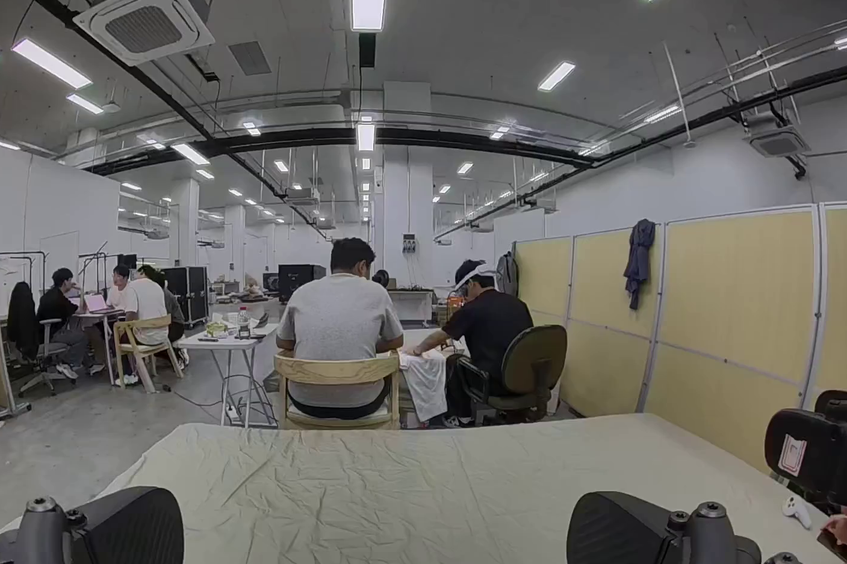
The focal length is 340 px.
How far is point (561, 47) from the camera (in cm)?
408.3
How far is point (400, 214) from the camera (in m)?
6.600
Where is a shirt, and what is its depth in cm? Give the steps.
Location: (492, 319)
Endpoints: (469, 354), (510, 295)
Size in the image = √((510 − 469)² + (354 − 295)²) = 72 px
Actual size ≈ 41.1 cm
Depth = focal length × actual size ÷ size in the image = 340 × 41.1 ÷ 72 = 194.1 cm
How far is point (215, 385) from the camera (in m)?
3.048
